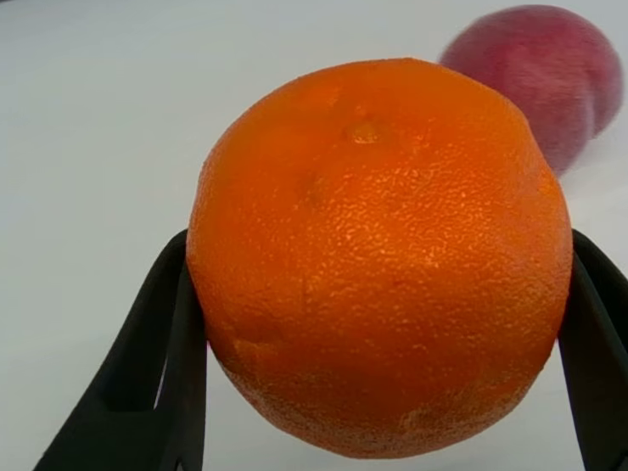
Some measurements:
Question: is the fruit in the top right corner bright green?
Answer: No, the fruit in the top right is a pinkish red.

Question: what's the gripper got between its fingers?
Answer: an orange

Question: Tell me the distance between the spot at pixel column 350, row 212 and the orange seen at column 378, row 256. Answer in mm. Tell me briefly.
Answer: Straight line: 8 mm.

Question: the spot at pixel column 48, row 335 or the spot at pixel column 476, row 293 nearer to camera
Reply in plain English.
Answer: The spot at pixel column 476, row 293, by the look of it.

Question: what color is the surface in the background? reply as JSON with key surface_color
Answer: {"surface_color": "white"}

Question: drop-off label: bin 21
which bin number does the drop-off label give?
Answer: The drop-off label says bin 21.

